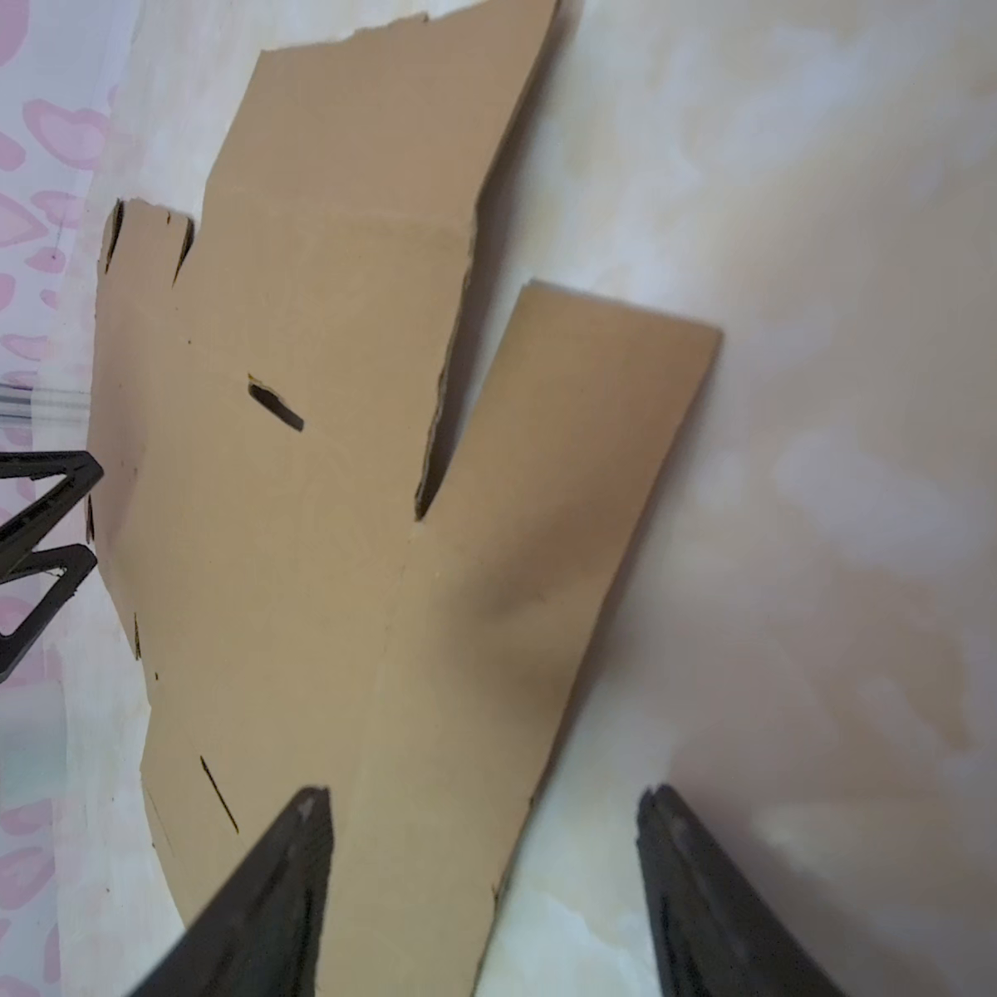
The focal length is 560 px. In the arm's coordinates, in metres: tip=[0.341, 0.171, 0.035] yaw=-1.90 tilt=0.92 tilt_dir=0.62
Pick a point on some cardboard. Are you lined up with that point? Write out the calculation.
Cardboard: at (360, 645)
Going straight down, the gripper lands at: (569, 768)
Offset right in the image ≈ -0.066 m
Offset up in the image ≈ 0.013 m
Image right, in the arm's axes = (cos(yaw), sin(yaw)) = (cos(-1.90), sin(-1.90)) = (-0.323, -0.946)
Image up, in the arm's axes = (-sin(yaw), cos(yaw)) = (0.946, -0.323)
Move = offset right * image right + offset up * image up = -0.066 * (-0.323, -0.946) + 0.013 * (0.946, -0.323) = (0.034, 0.058) m
Goal = tip + move = (0.341, 0.171) + (0.034, 0.058) = (0.375, 0.229) m
Length of the move = sqrt(0.034^2 + 0.058^2) = 0.067 m
Lined up (within 0.02 m)? 0.067 >= 0.02, so no
